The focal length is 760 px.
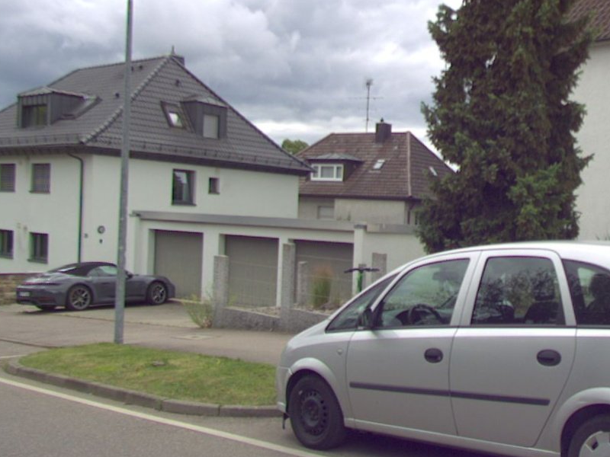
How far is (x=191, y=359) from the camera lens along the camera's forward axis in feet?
39.3

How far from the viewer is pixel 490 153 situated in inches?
486

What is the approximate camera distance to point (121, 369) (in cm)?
1060

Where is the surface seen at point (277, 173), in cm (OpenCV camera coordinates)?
(-115, -249, 3619)

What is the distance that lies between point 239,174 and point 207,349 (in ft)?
73.4

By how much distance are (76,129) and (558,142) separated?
2497 centimetres

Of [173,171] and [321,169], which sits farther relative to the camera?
[321,169]

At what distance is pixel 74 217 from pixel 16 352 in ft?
54.6

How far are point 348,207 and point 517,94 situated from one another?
105 feet

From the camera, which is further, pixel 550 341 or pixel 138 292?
pixel 138 292

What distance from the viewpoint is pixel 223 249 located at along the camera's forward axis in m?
24.2

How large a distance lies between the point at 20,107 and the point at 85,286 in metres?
16.9

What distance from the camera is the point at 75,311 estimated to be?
2202 centimetres

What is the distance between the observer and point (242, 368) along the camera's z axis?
10.3 metres

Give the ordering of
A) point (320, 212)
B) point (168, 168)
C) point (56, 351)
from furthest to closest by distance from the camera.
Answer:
point (320, 212) → point (168, 168) → point (56, 351)

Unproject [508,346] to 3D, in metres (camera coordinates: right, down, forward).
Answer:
(1.28, 0.72, 4.62)

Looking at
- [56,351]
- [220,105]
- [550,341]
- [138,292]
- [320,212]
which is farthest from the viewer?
[320,212]

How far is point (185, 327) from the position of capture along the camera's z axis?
19.4 m

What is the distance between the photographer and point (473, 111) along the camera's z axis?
12.6 meters

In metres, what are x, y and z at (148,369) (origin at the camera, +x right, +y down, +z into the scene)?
(-2.02, 1.82, 10.49)

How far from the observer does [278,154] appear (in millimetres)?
37391

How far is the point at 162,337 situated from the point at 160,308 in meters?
7.72
